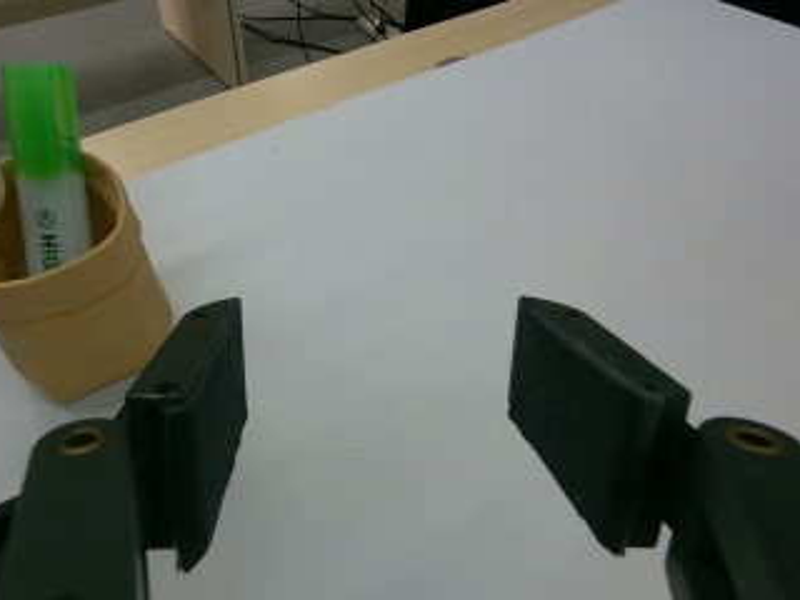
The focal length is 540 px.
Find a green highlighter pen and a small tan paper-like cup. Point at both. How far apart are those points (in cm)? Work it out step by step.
Green highlighter pen: pixel (38, 83), depth ~ 19.7 cm
Small tan paper-like cup: pixel (78, 318), depth ~ 19.1 cm
Difference across the image ~ 8.8 cm
Depth difference = 19.7 - 19.1 = 0.6 cm
Straight-line distance = sqrt(difference across the image**2 + depth difference**2) = sqrt(8.8**2 + 0.6**2) = 8.8 cm
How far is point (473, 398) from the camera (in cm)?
23.2
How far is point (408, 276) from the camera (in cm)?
27.8
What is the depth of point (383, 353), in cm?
24.7
